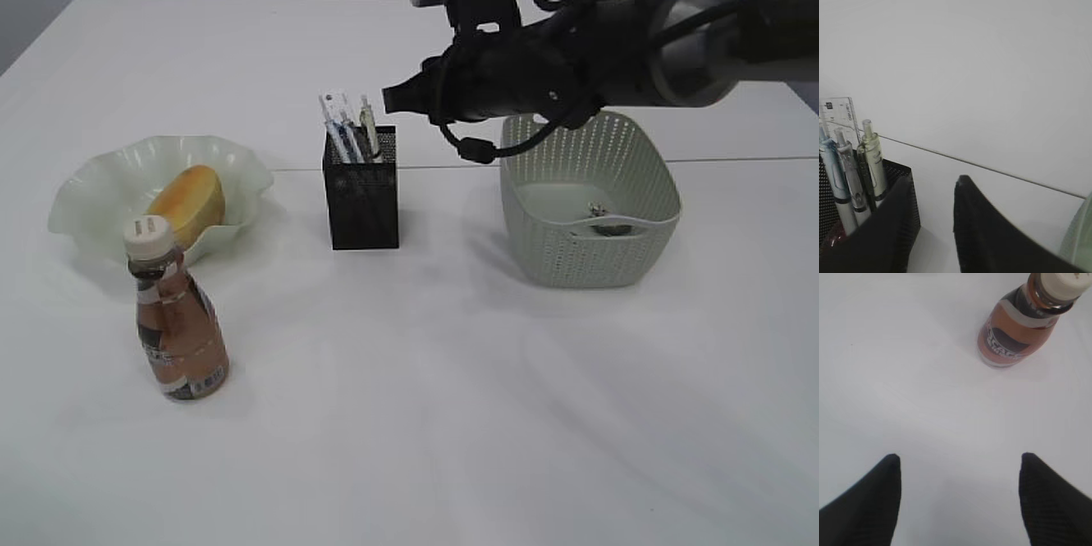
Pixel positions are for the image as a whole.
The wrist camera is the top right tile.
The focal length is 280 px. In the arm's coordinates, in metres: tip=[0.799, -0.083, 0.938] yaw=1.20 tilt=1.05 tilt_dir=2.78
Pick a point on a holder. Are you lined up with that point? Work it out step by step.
Holder: pixel (904, 190)
Going straight down, the gripper lands at: (932, 259)
Error right in the image ≈ -0.010 m
Error up in the image ≈ -0.011 m, ignoring height (the point only appears above the landing spot because of the viewpoint)
Image right, in the arm's axes = (cos(yaw), sin(yaw)) = (cos(1.20), sin(1.20)) = (0.362, 0.932)
Image up, in the arm's axes = (-sin(yaw), cos(yaw)) = (-0.932, 0.362)
Move = error right × image right + error up × image up = -0.010 × (0.362, 0.932) + (-0.011) × (-0.932, 0.362) = (0.007, -0.013) m
Target = tip + move = (0.799, -0.083) + (0.007, -0.013) = (0.806, -0.096) m
Distance to move = √(0.007² + (-0.013)²) = 0.015 m
Lined up (within 0.02 m)? 0.015 < 0.02, so yes
